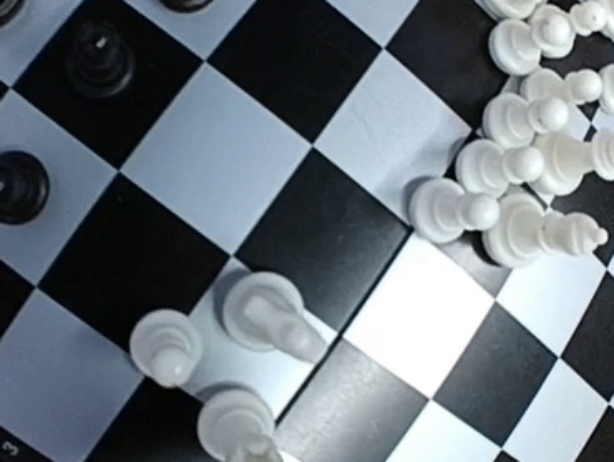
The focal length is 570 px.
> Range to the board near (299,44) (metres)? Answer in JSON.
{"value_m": 0.130}
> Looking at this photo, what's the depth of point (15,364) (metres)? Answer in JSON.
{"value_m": 0.114}
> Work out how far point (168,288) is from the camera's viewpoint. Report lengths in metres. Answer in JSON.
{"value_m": 0.123}
